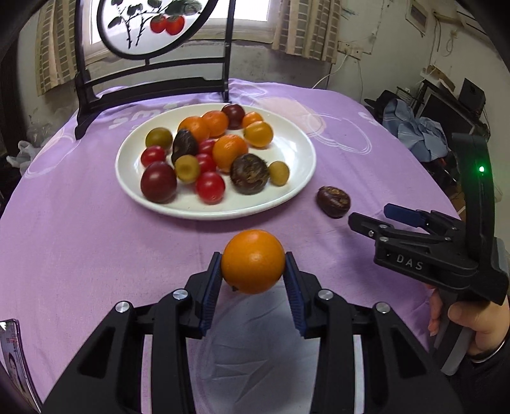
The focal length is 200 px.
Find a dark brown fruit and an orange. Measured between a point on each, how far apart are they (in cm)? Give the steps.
Dark brown fruit: pixel (333, 202), depth ≈ 20.5 cm
Orange: pixel (254, 256), depth ≈ 10.1 cm
Difference across the image ≈ 9.6 cm
Depth difference = 20.5 - 10.1 = 10.4 cm
Straight-line distance = sqrt(difference across the image^2 + depth difference^2) = sqrt(9.6^2 + 10.4^2) = 14.2 cm
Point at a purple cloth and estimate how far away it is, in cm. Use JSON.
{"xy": [130, 243], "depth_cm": 16.3}
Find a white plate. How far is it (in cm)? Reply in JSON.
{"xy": [291, 146], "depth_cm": 27.3}
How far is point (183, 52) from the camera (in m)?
0.698
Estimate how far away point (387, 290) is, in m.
0.159
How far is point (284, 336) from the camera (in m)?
0.131
